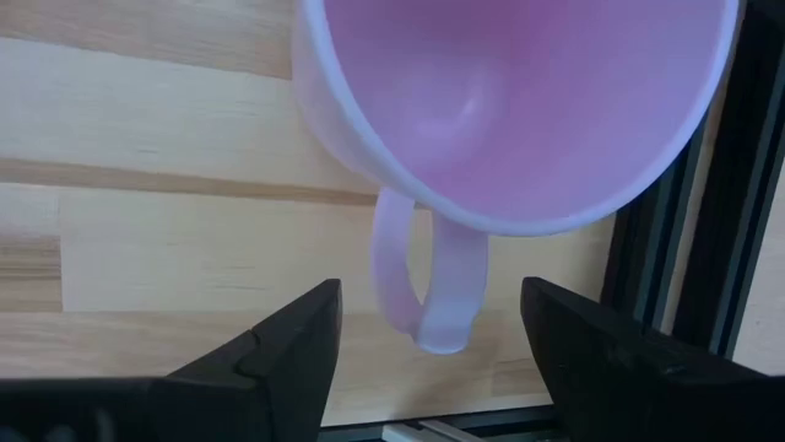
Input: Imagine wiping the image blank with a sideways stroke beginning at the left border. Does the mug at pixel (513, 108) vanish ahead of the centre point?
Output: no
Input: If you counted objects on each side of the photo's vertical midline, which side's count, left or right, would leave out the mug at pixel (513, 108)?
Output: left
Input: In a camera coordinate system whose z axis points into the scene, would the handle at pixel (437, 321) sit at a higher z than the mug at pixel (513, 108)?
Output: no
